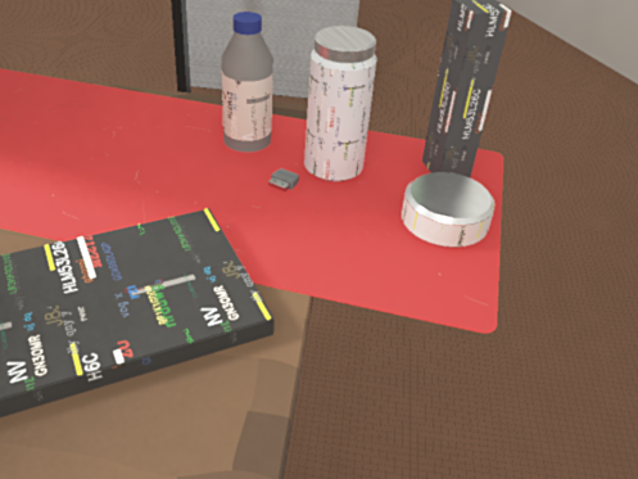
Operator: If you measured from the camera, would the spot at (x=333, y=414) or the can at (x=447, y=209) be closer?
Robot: the can at (x=447, y=209)
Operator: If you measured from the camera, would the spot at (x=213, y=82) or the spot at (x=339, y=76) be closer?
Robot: the spot at (x=339, y=76)
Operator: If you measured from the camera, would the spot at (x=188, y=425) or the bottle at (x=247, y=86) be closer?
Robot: the spot at (x=188, y=425)
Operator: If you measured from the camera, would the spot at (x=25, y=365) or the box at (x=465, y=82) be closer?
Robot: the spot at (x=25, y=365)
